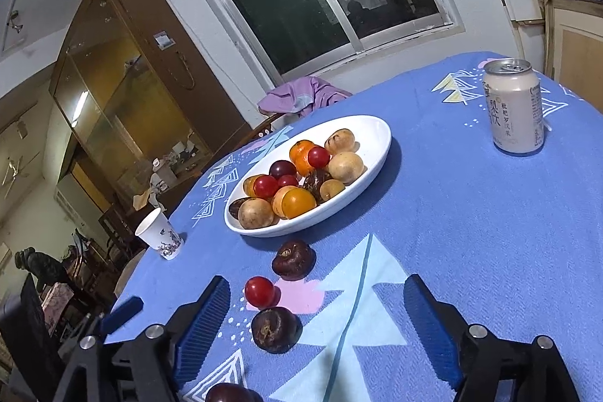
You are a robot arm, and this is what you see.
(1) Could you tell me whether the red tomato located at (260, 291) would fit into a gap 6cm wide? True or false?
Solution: True.
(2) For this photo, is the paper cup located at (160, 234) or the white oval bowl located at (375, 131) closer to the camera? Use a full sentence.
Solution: Of the paper cup located at (160, 234) and the white oval bowl located at (375, 131), the shallower in depth is the white oval bowl.
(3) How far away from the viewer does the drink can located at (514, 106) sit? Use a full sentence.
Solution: As far as I can tell, the drink can located at (514, 106) is 17.8cm from the camera.
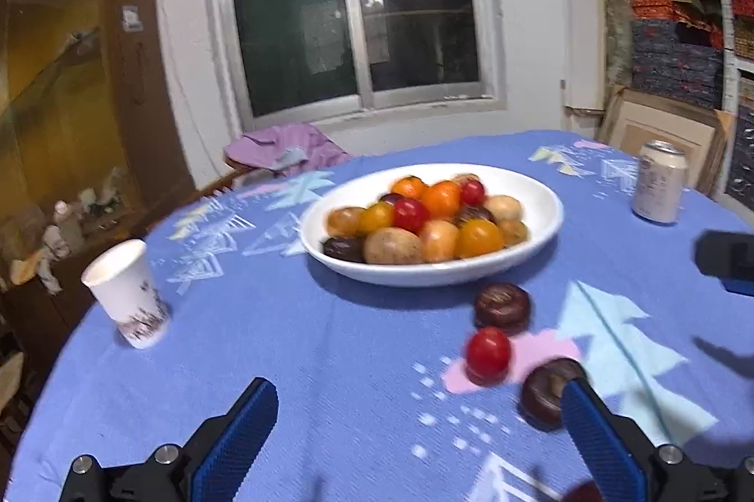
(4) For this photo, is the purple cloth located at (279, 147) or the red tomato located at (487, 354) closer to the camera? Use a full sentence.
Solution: Of the purple cloth located at (279, 147) and the red tomato located at (487, 354), the shallower in depth is the red tomato.
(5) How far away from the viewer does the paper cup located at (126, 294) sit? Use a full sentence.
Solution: As far as I can tell, the paper cup located at (126, 294) is 22.2cm from the camera.
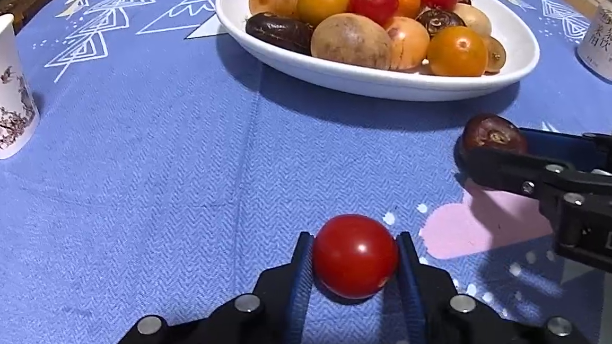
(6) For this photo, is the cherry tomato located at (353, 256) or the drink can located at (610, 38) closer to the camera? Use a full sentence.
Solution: Of the cherry tomato located at (353, 256) and the drink can located at (610, 38), the shallower in depth is the cherry tomato.
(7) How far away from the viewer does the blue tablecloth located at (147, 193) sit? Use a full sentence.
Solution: As far as I can tell, the blue tablecloth located at (147, 193) is 13.6cm from the camera.
